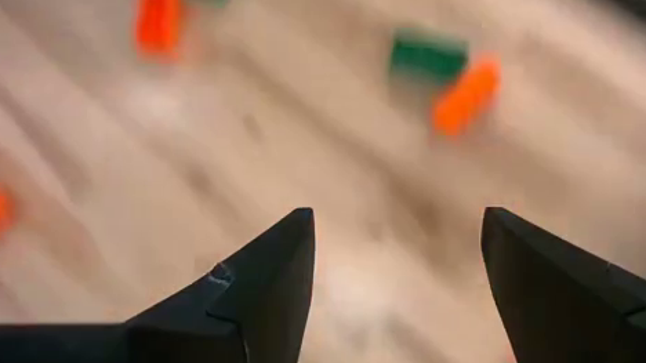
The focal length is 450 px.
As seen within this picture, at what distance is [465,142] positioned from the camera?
0.371 m

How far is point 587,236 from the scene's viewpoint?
34.2 cm

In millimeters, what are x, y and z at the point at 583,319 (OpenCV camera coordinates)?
(39, 21, 66)

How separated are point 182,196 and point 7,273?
0.182m

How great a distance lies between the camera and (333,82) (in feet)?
1.315

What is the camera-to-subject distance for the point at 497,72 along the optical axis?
1.215 ft

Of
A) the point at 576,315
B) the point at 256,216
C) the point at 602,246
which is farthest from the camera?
the point at 256,216

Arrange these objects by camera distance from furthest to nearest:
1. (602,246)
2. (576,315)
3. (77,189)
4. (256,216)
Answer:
(77,189)
(256,216)
(602,246)
(576,315)

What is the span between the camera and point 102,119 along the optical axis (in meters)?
0.446

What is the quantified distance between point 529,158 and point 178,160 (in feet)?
1.014

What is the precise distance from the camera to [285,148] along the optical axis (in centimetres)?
40.4

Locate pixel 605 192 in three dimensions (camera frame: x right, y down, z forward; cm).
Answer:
(22.8, 0.9, 34.2)

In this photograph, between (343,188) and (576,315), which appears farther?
(343,188)

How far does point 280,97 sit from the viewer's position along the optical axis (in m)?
0.410

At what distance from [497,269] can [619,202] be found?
0.314 m

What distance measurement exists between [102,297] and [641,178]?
1.544 ft

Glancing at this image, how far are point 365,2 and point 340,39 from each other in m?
0.042

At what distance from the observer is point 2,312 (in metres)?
0.445

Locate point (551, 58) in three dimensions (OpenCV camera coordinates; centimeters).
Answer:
(19.5, -10.5, 36.1)

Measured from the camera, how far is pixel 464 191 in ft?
1.204

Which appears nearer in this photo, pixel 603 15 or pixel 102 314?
pixel 603 15

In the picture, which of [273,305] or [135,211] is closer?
[273,305]
